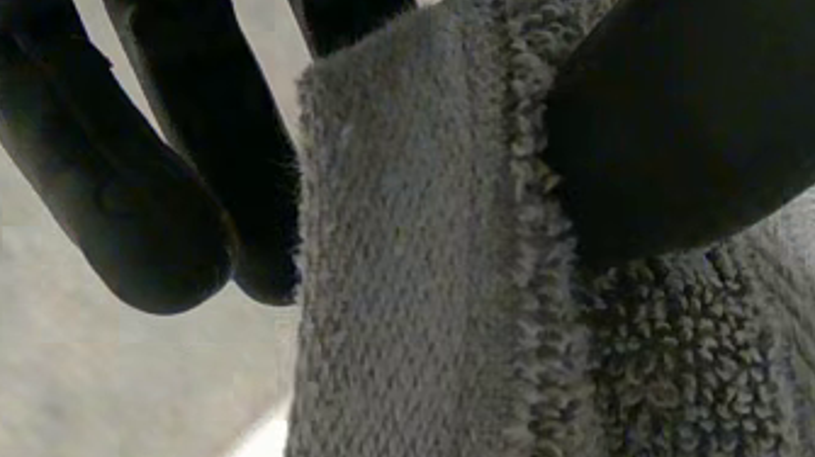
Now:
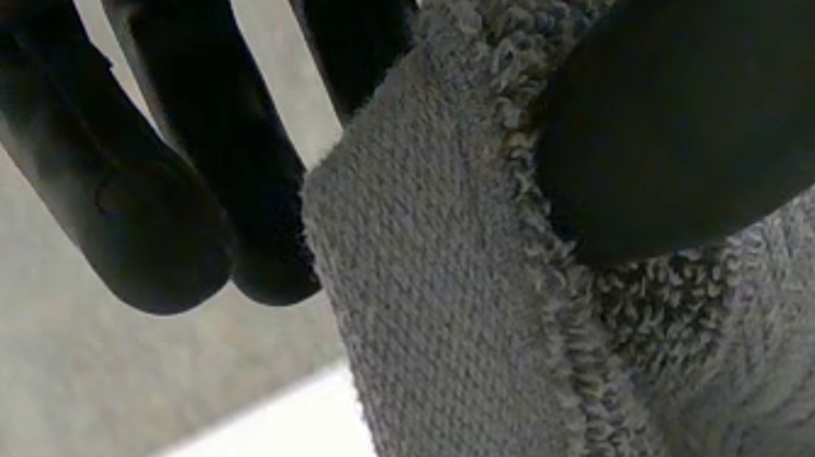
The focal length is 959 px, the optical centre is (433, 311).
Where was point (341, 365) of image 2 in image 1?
out of view
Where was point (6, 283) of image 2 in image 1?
out of view
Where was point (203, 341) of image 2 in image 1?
out of view
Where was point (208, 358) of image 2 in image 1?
out of view
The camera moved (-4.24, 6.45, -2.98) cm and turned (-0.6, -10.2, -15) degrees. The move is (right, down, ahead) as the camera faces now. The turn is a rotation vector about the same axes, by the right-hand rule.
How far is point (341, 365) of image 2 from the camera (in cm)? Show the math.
Match in image 1: out of view, so can't triangulate
Depth ≈ 66.0 cm
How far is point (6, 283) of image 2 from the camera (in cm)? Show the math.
Match in image 1: out of view, so can't triangulate
Depth ≈ 60.0 cm
